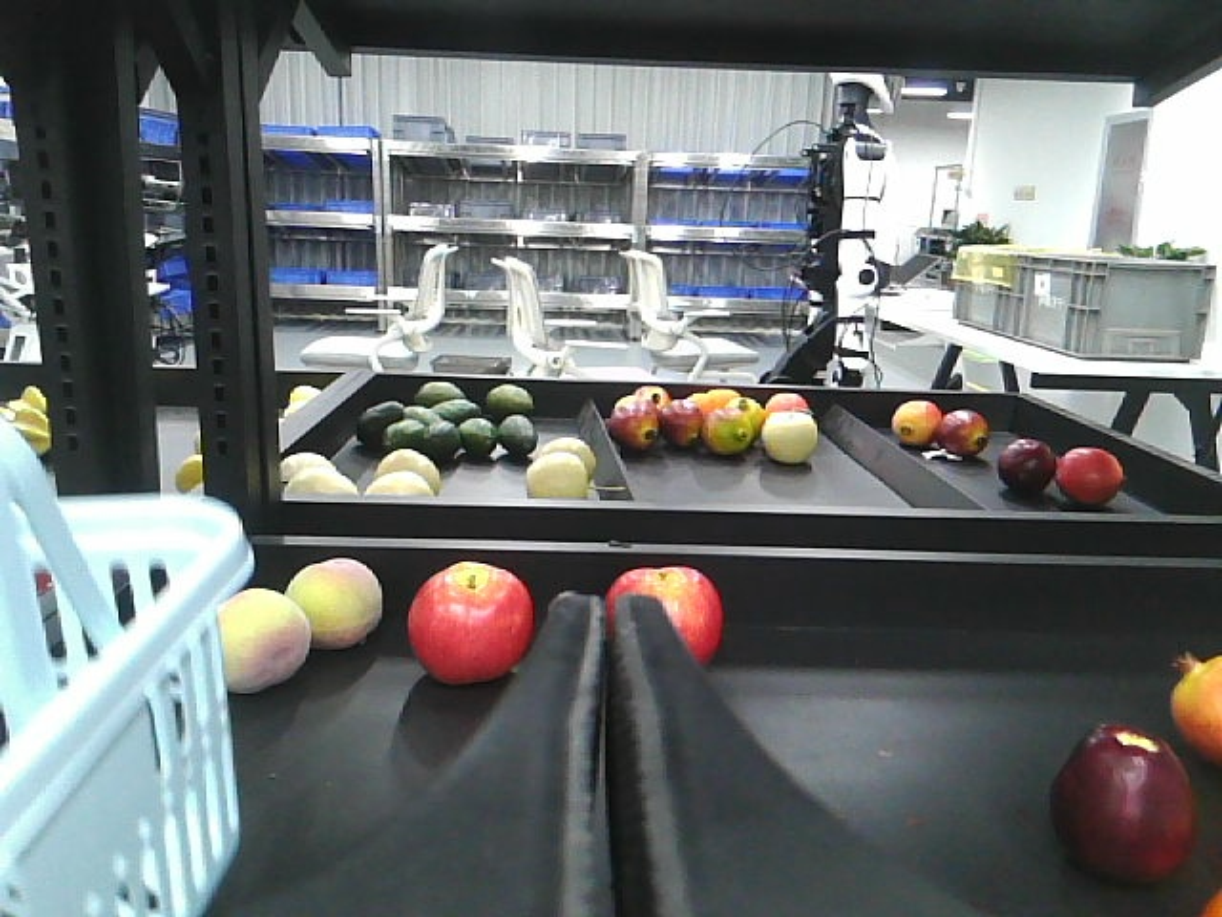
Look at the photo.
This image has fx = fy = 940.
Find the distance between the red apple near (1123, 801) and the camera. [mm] 521 millimeters or so.
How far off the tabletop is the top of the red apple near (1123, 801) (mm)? Its top is 85 millimeters up.
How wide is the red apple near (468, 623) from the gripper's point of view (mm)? 97 millimeters or so.
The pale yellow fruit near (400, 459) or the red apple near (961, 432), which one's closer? The pale yellow fruit is nearer the lens.
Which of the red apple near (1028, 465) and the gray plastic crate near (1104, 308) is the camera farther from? the gray plastic crate
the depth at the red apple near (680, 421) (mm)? It's roughly 1439 millimeters from the lens.
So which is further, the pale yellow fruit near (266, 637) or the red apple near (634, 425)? It's the red apple.
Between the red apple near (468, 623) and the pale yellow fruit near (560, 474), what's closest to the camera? The red apple is closer.
